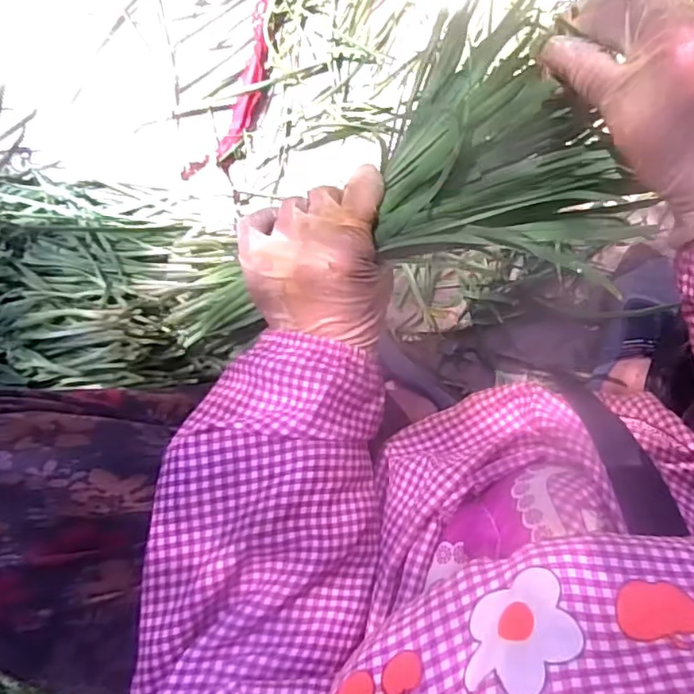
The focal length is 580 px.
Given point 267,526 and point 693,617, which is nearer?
point 693,617

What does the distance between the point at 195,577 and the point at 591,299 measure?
19.02 inches

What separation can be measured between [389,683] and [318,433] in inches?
5.83

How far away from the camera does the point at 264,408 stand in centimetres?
35.9

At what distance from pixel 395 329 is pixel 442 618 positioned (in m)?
0.446

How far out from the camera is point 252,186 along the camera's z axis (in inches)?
27.46

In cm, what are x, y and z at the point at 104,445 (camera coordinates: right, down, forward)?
(-12.9, 5.4, 36.8)

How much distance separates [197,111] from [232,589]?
0.578 meters

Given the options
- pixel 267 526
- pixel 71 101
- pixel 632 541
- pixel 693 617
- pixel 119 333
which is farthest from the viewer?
pixel 71 101

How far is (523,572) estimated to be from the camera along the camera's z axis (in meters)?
0.222

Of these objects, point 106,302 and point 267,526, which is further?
point 106,302

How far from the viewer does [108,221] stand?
691mm

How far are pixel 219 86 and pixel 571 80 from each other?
21.93 inches

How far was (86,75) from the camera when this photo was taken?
75.7cm

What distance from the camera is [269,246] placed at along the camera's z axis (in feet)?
1.163

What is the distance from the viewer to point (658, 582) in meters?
0.211

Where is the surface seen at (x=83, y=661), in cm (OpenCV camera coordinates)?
(-13.2, 16.6, 35.7)

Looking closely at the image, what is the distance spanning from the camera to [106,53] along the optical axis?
2.469 feet

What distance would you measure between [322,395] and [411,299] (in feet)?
1.086

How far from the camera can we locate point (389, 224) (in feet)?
1.116

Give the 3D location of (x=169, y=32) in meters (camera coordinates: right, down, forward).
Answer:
(-0.199, -0.377, 0.728)

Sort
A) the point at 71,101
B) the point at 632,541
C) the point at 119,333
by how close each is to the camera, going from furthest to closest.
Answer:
the point at 71,101, the point at 119,333, the point at 632,541
